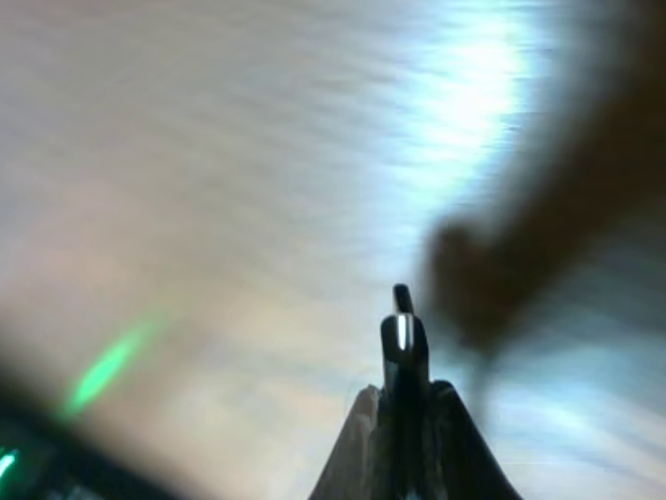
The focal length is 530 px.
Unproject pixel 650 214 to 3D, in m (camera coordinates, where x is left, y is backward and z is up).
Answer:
(-0.038, -0.059, 0.004)

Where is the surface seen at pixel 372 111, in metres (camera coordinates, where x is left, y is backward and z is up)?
(-0.005, -0.070, 0.019)

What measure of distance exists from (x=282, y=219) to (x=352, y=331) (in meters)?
0.028

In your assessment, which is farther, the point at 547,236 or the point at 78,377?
the point at 78,377

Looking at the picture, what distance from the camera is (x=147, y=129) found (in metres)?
0.098

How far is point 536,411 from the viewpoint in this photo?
0.094 meters

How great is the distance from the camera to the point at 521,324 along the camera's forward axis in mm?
82

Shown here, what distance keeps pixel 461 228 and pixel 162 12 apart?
0.175ft

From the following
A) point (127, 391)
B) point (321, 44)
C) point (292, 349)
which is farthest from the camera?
point (127, 391)

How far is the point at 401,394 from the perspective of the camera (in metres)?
0.085

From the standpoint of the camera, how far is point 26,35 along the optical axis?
9.8 cm

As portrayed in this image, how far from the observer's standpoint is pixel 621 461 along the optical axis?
9.1 centimetres

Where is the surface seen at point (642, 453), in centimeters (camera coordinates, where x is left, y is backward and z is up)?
(-5.4, -8.7, -3.5)

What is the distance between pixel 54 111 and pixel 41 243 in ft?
0.208

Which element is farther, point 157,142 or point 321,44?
point 157,142

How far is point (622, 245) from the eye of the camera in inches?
2.50

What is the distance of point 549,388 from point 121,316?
0.128 meters

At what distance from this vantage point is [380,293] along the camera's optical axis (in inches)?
3.73

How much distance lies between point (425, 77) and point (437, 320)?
0.045 m

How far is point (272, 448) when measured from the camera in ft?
0.584

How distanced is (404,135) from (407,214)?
0.013 m

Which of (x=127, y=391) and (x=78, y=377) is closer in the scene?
(x=127, y=391)

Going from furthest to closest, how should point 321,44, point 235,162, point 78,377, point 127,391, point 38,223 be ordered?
1. point 78,377
2. point 127,391
3. point 38,223
4. point 235,162
5. point 321,44
